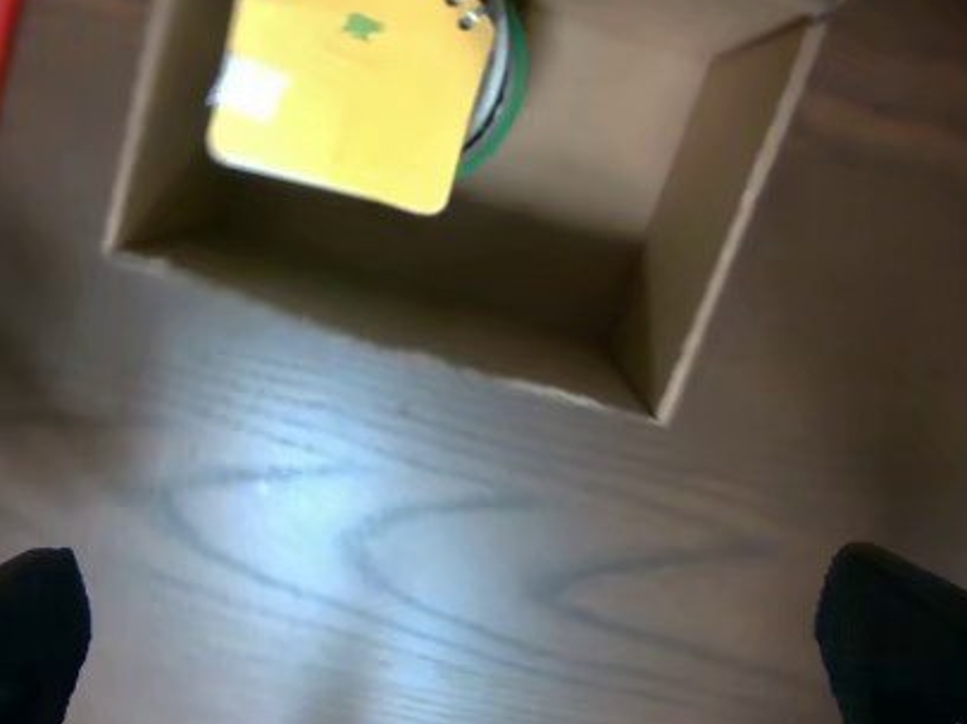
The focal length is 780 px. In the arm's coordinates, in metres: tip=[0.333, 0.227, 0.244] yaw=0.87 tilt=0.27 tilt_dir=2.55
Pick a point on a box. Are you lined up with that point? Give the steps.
Box: pixel (546, 289)
Spot straight below the gripper: (466, 332)
Offset right in the picture: about 0.034 m
Offset up in the picture: about 0.009 m
Picture right, in the arm's axes = (cos(yaw), sin(yaw)) = (cos(0.87), sin(0.87)) = (0.645, 0.764)
Picture up, in the arm's axes = (-sin(yaw), cos(yaw)) = (-0.764, 0.645)
Move = offset right * picture right + offset up * picture up = 0.034 * (0.645, 0.764) + 0.009 * (-0.764, 0.645) = (0.015, 0.032) m
Goal = tip + move = (0.333, 0.227) + (0.015, 0.032) = (0.348, 0.259) m
Distance to move = sqrt(0.015^2 + 0.032^2) = 0.035 m
Lined up (within 0.02 m)? 0.035 >= 0.02, so no
